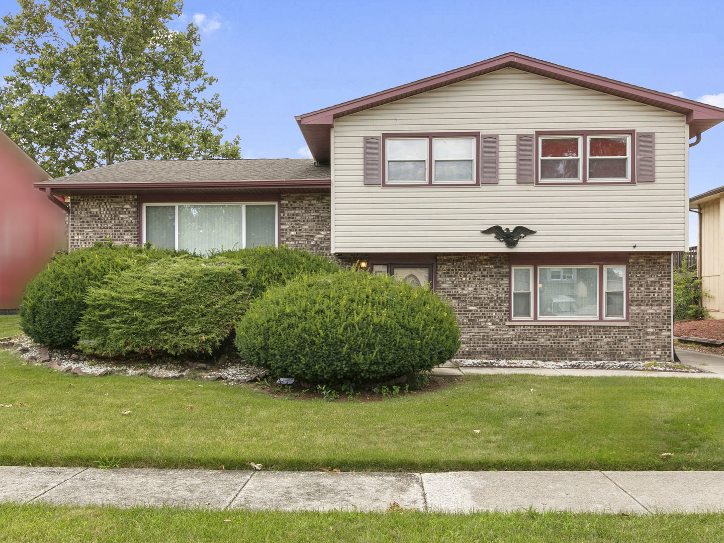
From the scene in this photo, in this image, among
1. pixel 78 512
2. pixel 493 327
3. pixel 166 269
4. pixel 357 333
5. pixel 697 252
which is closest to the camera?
pixel 78 512

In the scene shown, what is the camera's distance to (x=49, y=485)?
4726mm

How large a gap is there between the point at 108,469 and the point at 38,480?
0.54 meters

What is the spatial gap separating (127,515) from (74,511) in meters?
0.40

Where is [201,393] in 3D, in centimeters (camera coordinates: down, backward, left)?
(175, -853, 230)

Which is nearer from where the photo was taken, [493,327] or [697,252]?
[493,327]

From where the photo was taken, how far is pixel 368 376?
8.30 meters

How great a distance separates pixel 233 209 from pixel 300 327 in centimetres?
628

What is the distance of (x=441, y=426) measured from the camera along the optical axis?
658cm

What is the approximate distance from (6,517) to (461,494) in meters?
3.22

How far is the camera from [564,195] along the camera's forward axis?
12.3 m

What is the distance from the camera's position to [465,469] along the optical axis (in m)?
5.32

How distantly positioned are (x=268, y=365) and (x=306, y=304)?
1116 millimetres

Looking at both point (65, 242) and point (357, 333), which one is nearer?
point (357, 333)

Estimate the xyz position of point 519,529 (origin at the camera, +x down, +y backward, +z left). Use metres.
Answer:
(1.68, -3.86, -1.03)

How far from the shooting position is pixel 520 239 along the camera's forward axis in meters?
12.2

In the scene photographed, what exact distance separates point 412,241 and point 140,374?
5.84m

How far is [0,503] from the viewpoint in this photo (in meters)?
4.28

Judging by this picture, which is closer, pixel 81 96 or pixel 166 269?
pixel 166 269

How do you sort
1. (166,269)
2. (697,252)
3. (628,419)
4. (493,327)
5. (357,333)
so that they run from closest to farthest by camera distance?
1. (628,419)
2. (357,333)
3. (166,269)
4. (493,327)
5. (697,252)

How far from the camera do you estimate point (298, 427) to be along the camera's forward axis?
6.50 meters

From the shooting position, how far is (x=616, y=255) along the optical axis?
41.4ft

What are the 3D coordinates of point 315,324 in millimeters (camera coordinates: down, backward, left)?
(739, -8265, 641)
